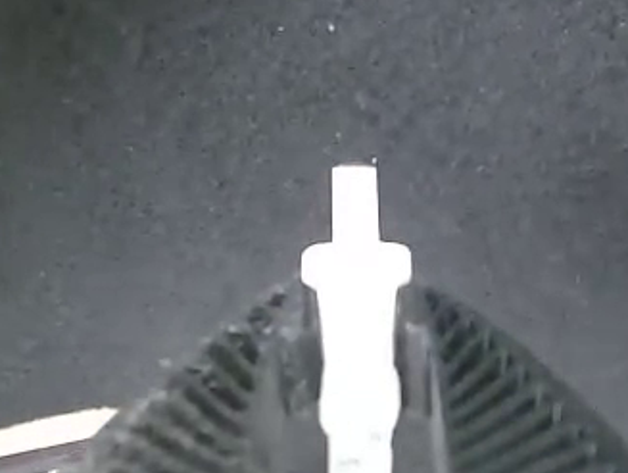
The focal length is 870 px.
**Relative to the camera, is the point at (392, 16) farther off than the point at (277, 370)? Answer yes or no.**
yes

**Nearer to camera: the point at (484, 472), or the slim white plug @ (354, 248)?**
the point at (484, 472)

**The point at (627, 322) is how far from the camera?**
222 mm

**Which has more distance from the camera: the point at (185, 437) or the point at (144, 70)?**
the point at (144, 70)

**what depth is the point at (96, 64) at**
206 mm

